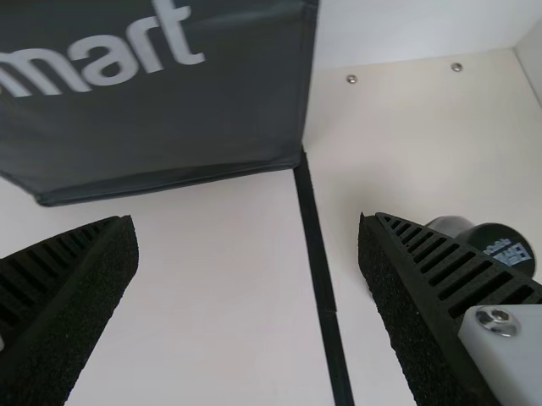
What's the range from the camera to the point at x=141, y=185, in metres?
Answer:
0.357
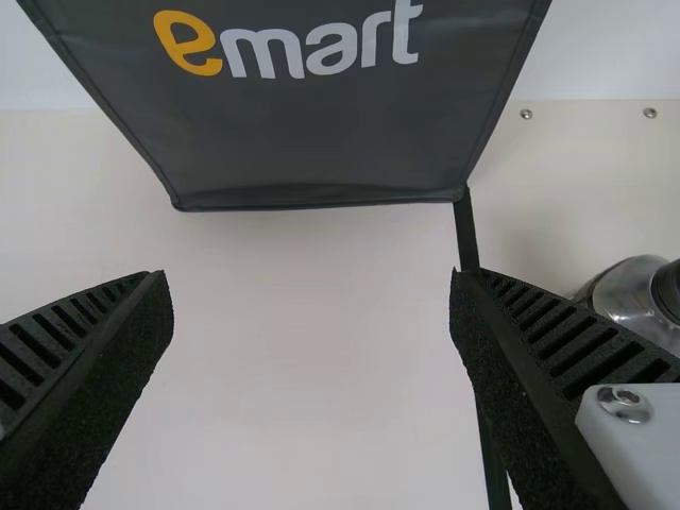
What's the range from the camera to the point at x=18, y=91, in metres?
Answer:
0.454
